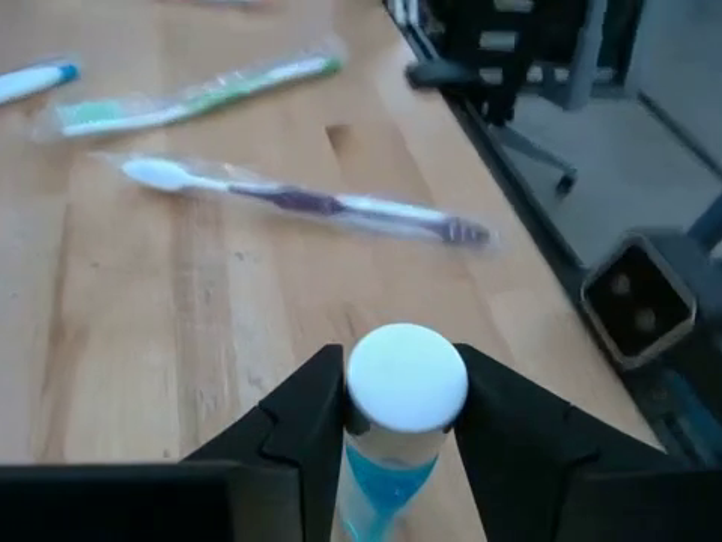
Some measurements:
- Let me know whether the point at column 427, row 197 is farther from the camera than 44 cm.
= no
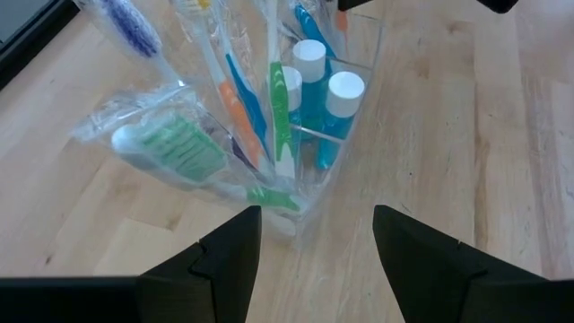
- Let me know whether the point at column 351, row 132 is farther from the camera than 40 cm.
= no
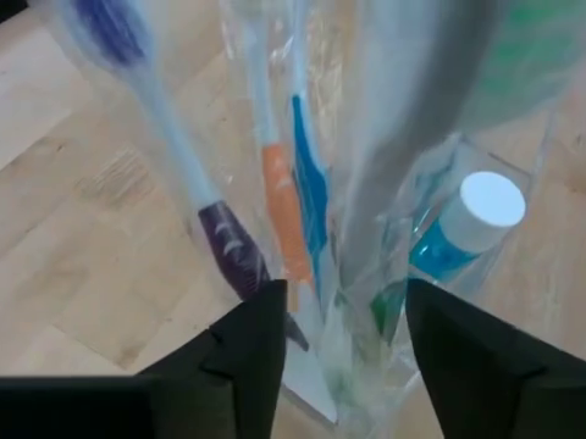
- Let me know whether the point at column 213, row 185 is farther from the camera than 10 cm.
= yes
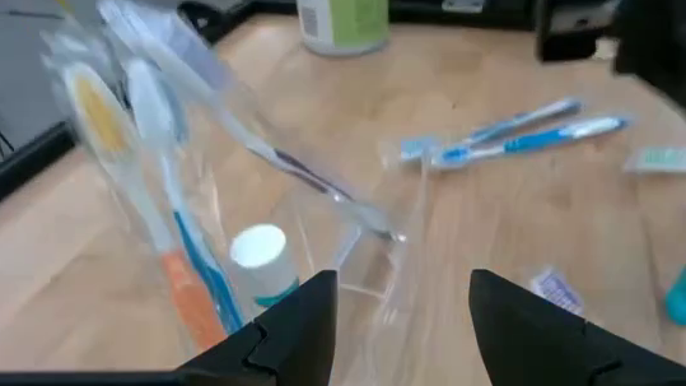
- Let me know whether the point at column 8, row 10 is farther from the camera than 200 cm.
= yes
